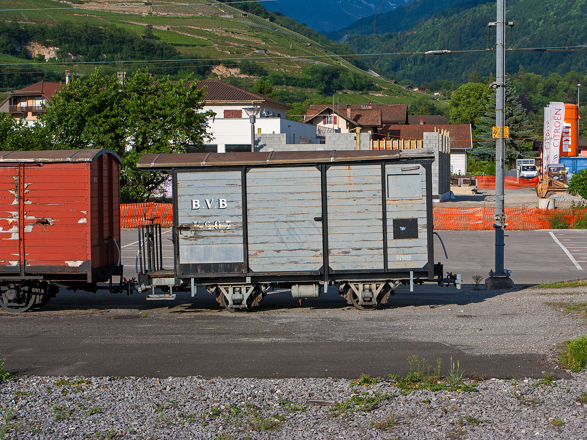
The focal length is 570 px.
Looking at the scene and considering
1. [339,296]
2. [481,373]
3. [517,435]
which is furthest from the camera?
[339,296]

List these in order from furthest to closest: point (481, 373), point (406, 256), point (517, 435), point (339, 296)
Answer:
1. point (339, 296)
2. point (406, 256)
3. point (481, 373)
4. point (517, 435)

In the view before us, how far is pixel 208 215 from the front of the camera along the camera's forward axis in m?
12.1

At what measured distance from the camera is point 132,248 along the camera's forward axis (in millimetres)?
24600

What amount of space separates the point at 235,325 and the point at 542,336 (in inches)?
221

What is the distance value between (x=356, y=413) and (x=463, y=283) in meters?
10.7

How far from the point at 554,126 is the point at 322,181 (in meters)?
47.3

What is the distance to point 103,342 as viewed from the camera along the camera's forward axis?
32.9 ft

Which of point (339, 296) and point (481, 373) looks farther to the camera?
point (339, 296)

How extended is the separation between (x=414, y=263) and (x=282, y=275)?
2.79 metres

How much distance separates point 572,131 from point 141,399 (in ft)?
186

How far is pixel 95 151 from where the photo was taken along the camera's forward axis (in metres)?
12.6

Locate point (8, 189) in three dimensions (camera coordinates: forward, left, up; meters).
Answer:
(12.36, 6.21, 0.66)

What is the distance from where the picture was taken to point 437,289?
15331 millimetres

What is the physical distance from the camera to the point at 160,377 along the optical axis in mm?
8049

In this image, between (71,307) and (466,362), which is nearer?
(466,362)

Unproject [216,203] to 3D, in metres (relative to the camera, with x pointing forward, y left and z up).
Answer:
(12.11, 1.64, 0.35)

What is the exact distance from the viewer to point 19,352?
9.50 metres

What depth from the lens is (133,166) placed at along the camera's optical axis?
34.0m

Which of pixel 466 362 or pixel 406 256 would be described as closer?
pixel 466 362

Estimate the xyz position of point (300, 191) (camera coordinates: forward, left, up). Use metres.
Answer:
(12.02, -0.16, 0.61)

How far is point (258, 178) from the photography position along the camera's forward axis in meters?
12.1

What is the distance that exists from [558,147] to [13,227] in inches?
2025
